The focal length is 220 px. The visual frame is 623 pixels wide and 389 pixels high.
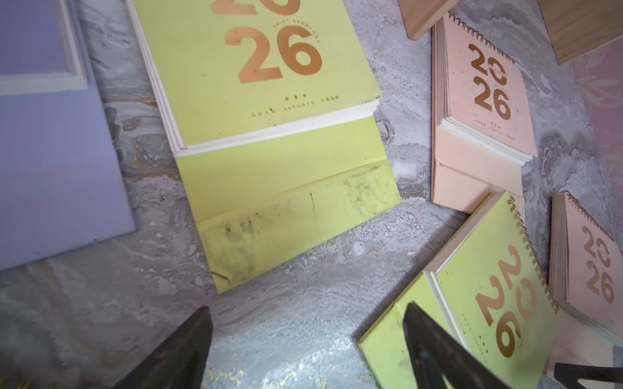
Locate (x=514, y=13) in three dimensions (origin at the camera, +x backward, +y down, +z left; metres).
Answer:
(-0.359, -0.276, -0.340)

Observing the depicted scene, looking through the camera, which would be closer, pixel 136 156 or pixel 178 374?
pixel 178 374

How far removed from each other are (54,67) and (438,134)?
0.279m

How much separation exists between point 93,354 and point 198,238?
64mm

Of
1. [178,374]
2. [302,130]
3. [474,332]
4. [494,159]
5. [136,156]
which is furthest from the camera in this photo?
[494,159]

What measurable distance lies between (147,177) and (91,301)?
0.061 meters

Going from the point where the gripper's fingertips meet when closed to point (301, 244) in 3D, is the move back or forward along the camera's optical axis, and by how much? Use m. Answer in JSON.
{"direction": "forward", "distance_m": 0.050}

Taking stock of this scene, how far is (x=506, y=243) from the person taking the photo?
218mm

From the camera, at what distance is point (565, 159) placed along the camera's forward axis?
13.47 inches

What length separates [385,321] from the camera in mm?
154

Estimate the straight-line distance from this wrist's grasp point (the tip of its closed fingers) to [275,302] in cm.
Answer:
4.9

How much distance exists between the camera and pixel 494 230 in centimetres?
21.1

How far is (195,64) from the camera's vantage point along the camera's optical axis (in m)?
0.126

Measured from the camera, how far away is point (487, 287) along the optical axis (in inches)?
7.70

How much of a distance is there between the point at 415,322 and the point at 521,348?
0.217m

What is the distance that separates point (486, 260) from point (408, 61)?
0.199 metres

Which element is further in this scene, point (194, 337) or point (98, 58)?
point (98, 58)

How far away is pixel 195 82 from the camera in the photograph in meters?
0.124

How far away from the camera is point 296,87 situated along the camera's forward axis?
5.97 inches

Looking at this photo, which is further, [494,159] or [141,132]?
[494,159]

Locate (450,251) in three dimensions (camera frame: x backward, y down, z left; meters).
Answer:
(-0.184, 0.048, -0.119)

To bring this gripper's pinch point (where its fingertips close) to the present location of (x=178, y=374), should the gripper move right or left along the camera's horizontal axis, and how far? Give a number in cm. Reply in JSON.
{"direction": "left", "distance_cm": 4.4}

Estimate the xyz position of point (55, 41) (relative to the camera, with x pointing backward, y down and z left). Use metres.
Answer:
(-0.103, -0.067, 0.120)

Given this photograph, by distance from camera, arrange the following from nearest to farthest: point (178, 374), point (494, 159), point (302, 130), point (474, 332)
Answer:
1. point (178, 374)
2. point (302, 130)
3. point (474, 332)
4. point (494, 159)

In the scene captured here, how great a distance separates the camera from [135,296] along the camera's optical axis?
0.363 ft

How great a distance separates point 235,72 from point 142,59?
0.055 meters

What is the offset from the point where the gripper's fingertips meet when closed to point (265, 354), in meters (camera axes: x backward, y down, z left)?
(-0.034, 0.041, 0.026)
